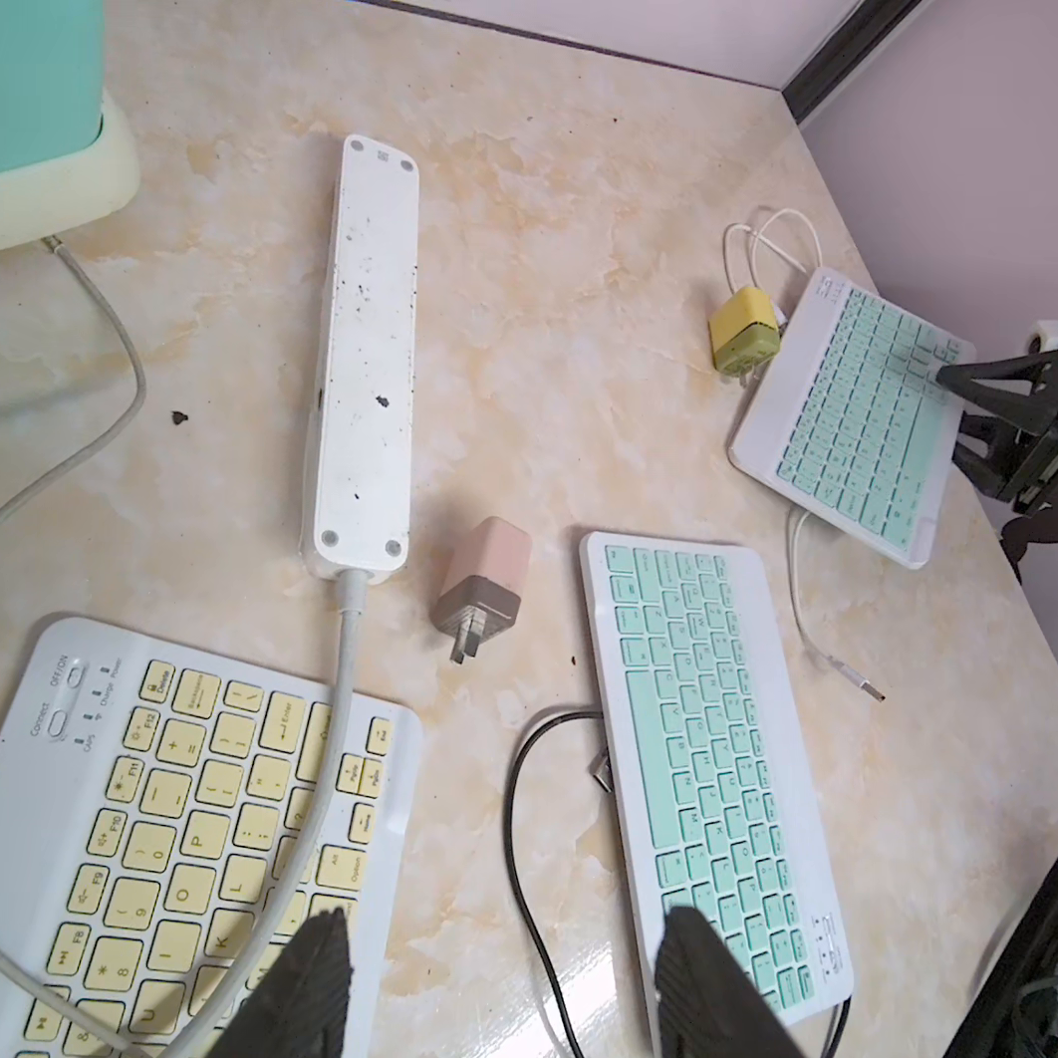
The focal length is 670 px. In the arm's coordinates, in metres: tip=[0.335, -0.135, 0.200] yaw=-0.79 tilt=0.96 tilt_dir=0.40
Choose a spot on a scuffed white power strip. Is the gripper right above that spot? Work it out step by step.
Scuffed white power strip: at (358, 479)
Spot straight below the gripper: (256, 901)
Gap right in the picture ≈ 0.017 m
Gap up in the picture ≈ 0.158 m
Picture right, in the arm's axes = (cos(yaw), sin(yaw)) = (cos(-0.79), sin(-0.79)) = (0.704, -0.710)
Picture up, in the arm's axes = (-sin(yaw), cos(yaw)) = (0.710, 0.704)
Move = gap right × picture right + gap up × picture up = 0.017 × (0.704, -0.710) + 0.158 × (0.710, 0.704) = (0.124, 0.099) m
Goal = tip + move = (0.335, -0.135) + (0.124, 0.099) = (0.459, -0.036) m
Length of the move = √(0.124² + 0.099²) = 0.159 m
Lined up (within 0.02 m)? 0.159 ≥ 0.02, so no
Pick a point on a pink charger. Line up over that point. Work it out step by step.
Pink charger: at (477, 604)
Spot straight below the gripper: (256, 901)
Gap right in the picture ≈ 0.070 m
Gap up in the picture ≈ 0.109 m
Picture right, in the arm's axes = (cos(yaw), sin(yaw)) = (cos(-0.79), sin(-0.79)) = (0.704, -0.710)
Picture up, in the arm's axes = (-sin(yaw), cos(yaw)) = (0.710, 0.704)
Move = gap right × picture right + gap up × picture up = 0.070 × (0.704, -0.710) + 0.109 × (0.710, 0.704) = (0.127, 0.027) m
Goal = tip + move = (0.335, -0.135) + (0.127, 0.027) = (0.462, -0.108) m
Length of the move = √(0.127² + 0.027²) = 0.130 m
Lined up already (within 0.02 m)? 0.130 ≥ 0.02, so no
